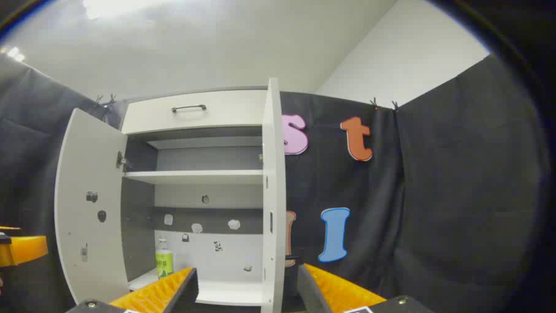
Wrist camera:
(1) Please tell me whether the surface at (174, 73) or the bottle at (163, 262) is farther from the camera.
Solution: the surface at (174, 73)
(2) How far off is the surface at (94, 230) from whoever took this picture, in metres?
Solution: Roughly 0.316 m from the viewpoint.
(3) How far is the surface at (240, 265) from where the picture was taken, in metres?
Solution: 0.729 m.
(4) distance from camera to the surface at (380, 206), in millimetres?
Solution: Somewhere near 984 mm.
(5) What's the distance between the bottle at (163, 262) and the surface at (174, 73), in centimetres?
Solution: Approximately 234.0 cm.
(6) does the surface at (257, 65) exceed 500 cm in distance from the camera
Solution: No
